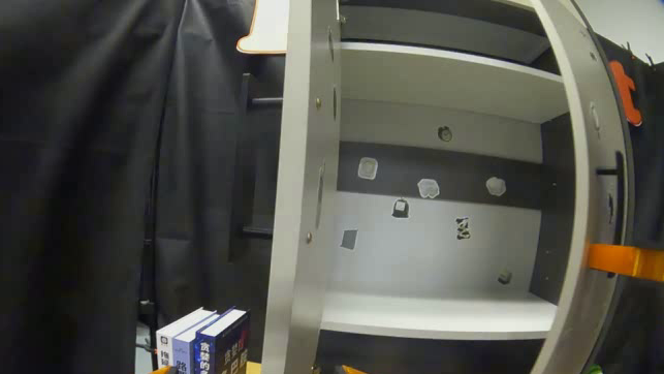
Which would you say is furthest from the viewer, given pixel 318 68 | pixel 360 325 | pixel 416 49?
pixel 416 49

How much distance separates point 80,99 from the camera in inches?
19.01

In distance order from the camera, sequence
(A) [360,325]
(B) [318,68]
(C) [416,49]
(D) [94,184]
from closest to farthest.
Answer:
(B) [318,68] → (A) [360,325] → (C) [416,49] → (D) [94,184]

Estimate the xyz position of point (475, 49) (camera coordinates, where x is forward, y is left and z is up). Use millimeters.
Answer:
(670, -357, 374)

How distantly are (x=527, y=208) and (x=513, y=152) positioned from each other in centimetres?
14.4

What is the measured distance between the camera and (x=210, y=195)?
0.767m

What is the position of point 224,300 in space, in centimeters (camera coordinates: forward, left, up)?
(76.0, 26.7, -32.7)

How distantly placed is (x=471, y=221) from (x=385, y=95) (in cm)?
35.0

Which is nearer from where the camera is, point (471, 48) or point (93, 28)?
point (93, 28)

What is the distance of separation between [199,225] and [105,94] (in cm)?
42.4

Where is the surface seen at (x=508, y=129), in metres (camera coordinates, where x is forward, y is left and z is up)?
(0.692, -0.422, 0.163)

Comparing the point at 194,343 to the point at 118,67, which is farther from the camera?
the point at 118,67

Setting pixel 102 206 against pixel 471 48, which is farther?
pixel 471 48

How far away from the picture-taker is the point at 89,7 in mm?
452

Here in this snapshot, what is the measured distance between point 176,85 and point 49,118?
1.191ft

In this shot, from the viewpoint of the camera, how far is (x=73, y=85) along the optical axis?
463 mm

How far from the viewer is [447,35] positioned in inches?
24.91

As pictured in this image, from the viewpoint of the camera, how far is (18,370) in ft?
1.027

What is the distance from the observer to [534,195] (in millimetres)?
674

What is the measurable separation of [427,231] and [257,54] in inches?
24.87

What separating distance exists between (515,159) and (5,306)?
1099mm

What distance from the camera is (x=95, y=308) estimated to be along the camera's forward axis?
0.535 meters

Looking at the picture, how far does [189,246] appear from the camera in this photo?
732mm
